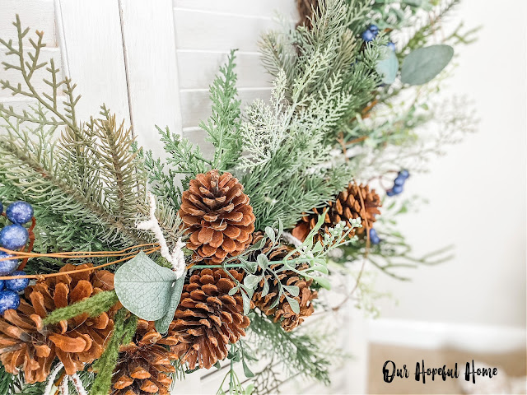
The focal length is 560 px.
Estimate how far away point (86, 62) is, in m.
0.352
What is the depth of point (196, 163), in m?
0.359
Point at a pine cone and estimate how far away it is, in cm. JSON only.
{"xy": [208, 318], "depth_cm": 34.1}
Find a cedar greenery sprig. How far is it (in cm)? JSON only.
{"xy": [225, 118], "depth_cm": 36.2}
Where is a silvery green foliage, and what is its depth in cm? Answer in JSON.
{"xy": [290, 154], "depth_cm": 38.3}
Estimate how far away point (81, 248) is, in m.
0.338
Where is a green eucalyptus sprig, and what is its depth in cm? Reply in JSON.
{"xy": [287, 262], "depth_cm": 33.6}
